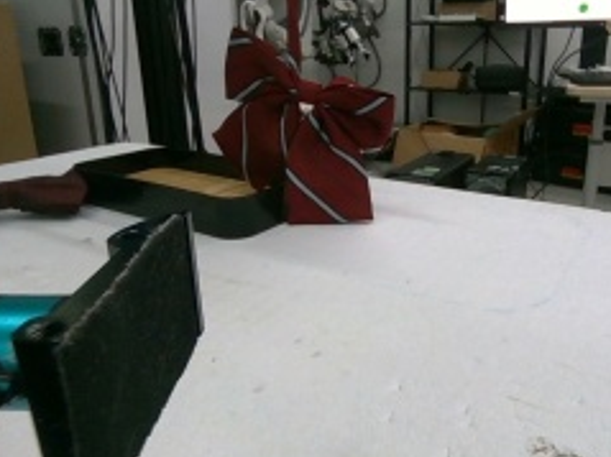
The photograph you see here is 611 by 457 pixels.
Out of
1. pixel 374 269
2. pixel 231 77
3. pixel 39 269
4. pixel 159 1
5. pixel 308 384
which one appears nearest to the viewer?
pixel 308 384

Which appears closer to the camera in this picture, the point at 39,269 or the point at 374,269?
the point at 374,269

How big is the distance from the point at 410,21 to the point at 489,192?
1559 millimetres

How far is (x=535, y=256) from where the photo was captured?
1.098 ft

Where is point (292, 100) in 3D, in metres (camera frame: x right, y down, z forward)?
(-0.008, -0.090, 0.395)

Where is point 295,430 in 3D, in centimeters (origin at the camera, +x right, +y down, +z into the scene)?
(-0.3, 7.2, 20.1)

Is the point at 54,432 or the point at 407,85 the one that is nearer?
the point at 54,432

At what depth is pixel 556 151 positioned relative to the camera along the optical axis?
2716 mm

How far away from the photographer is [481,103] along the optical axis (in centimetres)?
320.7

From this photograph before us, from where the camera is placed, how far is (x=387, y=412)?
0.207 meters

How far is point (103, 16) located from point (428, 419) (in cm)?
154.6

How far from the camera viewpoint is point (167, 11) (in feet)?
4.688

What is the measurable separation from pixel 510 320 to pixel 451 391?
0.067m

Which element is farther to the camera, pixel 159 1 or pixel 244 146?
pixel 159 1

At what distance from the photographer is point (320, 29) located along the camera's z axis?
10.292 ft

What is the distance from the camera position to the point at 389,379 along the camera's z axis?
0.742 ft

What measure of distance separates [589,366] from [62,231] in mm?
359

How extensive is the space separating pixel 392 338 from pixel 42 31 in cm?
226.8

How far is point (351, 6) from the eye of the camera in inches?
123.32

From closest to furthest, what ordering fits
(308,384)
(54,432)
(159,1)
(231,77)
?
1. (54,432)
2. (308,384)
3. (231,77)
4. (159,1)

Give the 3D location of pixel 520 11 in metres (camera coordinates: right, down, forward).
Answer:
(0.647, -0.655, 1.597)

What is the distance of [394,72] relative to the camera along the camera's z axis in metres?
3.390

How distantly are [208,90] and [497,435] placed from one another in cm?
239.9
